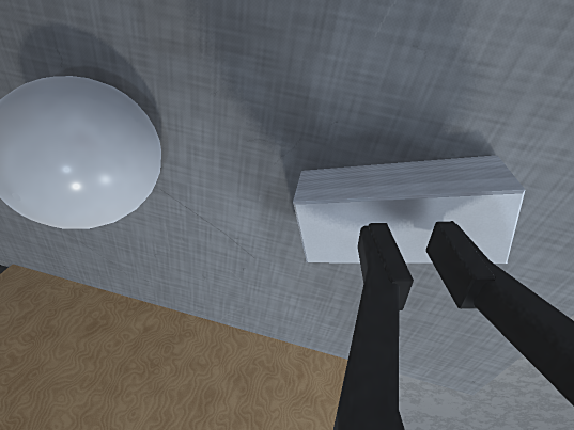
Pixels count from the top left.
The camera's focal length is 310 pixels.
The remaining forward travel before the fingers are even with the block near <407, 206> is 1.1 cm.
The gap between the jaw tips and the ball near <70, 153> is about 12.7 cm.
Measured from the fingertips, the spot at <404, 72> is 6.6 cm away.
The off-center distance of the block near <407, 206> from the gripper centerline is 0.3 cm to the right.
